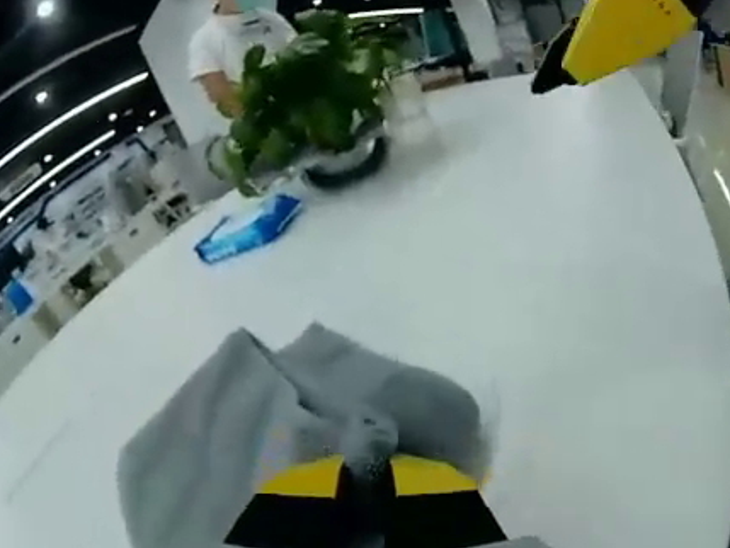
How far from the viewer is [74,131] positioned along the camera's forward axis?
3.975 meters

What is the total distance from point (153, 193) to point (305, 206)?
3128mm

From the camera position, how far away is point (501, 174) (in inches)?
16.99

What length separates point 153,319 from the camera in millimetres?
467

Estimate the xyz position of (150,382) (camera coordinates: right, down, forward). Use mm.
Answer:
(-229, 111, 323)

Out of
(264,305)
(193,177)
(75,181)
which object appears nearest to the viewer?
(264,305)

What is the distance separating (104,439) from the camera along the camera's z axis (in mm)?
266

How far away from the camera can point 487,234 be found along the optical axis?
322 mm

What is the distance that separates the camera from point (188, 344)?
359 millimetres

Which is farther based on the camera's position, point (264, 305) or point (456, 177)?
point (456, 177)

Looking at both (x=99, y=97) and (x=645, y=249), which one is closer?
(x=645, y=249)

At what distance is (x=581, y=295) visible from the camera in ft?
0.707

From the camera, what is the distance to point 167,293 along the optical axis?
1.733ft

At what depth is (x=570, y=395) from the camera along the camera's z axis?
0.161 m

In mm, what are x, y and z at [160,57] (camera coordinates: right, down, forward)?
(-2268, -2525, 3062)

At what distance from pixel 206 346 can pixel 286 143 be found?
340 millimetres

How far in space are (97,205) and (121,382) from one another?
20.725 feet

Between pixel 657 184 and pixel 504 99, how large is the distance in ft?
2.302

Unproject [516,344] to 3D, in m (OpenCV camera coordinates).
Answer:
(0.093, 0.042, 0.205)

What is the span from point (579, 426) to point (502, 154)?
0.445 meters

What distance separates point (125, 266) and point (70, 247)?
84.0cm

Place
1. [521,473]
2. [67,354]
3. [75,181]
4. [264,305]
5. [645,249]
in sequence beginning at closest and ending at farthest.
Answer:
1. [521,473]
2. [645,249]
3. [264,305]
4. [67,354]
5. [75,181]

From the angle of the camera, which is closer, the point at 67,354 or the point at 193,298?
the point at 193,298
